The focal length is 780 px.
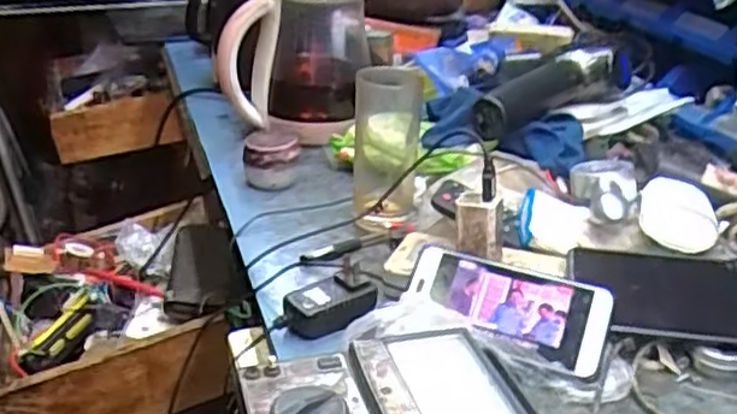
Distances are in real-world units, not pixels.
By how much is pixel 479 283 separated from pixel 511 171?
9.05 inches

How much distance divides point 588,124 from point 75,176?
160.2 cm

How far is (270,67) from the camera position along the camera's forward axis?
3.265 ft

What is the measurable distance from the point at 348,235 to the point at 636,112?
1.484 ft

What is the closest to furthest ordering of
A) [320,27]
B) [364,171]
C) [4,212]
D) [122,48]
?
[364,171]
[320,27]
[122,48]
[4,212]

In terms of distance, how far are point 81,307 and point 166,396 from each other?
0.562 feet

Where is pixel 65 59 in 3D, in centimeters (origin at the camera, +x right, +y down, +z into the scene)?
(-63.0, -30.7, 163.1)

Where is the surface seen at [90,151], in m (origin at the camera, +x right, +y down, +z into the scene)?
(-0.546, -0.110, 1.541)

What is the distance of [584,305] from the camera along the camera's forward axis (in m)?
0.60

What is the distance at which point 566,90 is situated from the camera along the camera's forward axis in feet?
3.06

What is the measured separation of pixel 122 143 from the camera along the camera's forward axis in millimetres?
1541

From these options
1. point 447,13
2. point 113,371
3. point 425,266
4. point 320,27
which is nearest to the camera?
point 425,266

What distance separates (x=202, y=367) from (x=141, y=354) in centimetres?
6.5

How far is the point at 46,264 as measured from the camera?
3.371ft

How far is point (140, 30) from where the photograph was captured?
5.208 ft

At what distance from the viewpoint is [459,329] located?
0.57 metres

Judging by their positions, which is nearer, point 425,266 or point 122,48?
point 425,266

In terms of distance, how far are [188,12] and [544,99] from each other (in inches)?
32.27

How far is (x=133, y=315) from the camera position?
871 millimetres

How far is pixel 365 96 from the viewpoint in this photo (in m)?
0.80

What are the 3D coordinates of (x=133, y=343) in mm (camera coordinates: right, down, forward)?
(-245, 142, 816)

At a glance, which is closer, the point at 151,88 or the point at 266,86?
the point at 266,86

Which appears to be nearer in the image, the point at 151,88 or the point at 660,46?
the point at 660,46
